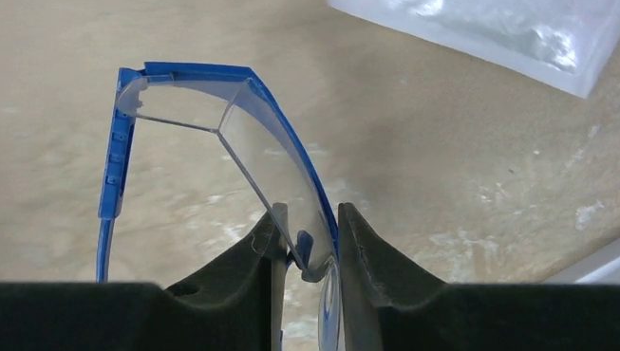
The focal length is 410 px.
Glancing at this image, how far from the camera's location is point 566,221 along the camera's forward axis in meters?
0.161

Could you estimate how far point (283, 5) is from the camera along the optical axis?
155 mm

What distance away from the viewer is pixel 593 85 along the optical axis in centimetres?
14.1

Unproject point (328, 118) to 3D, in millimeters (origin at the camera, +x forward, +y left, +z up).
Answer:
(167, -7, 23)

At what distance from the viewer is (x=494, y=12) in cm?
13.9

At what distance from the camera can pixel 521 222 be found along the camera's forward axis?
0.165 meters

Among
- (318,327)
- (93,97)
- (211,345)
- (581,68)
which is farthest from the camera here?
(318,327)

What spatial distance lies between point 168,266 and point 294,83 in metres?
0.116

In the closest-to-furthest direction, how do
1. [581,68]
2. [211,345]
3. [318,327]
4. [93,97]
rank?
[211,345] < [581,68] < [93,97] < [318,327]

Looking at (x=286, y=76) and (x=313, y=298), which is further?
(x=313, y=298)

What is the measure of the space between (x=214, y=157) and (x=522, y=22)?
0.132 meters

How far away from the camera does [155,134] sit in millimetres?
186

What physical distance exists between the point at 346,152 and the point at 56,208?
154mm

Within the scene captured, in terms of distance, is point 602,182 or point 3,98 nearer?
point 602,182

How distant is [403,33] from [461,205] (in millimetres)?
73

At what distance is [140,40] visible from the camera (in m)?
0.172

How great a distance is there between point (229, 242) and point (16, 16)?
0.449ft

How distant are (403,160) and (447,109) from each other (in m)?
0.027

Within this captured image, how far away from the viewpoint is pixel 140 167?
0.636 ft

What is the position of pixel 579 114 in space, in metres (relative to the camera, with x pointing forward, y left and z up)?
(0.147, -0.098, 0.022)

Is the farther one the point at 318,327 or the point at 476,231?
the point at 318,327

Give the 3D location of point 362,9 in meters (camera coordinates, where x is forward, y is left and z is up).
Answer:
(0.147, -0.019, 0.060)

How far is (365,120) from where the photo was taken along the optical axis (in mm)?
164
